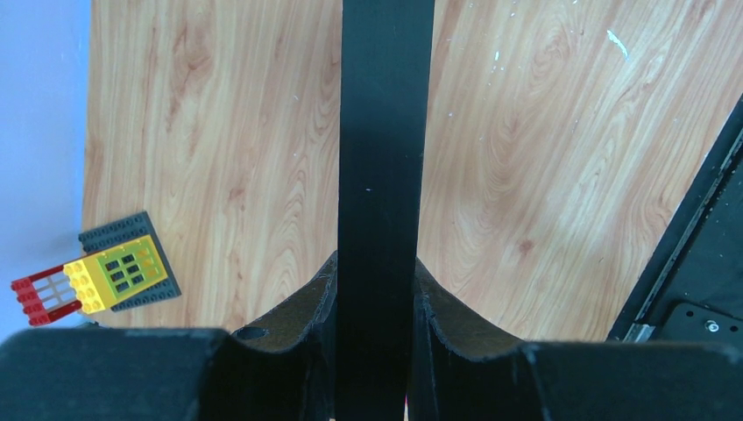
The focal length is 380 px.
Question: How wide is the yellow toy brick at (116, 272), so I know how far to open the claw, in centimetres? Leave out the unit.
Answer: 6.4

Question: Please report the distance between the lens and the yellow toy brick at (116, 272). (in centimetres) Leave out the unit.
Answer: 45.8

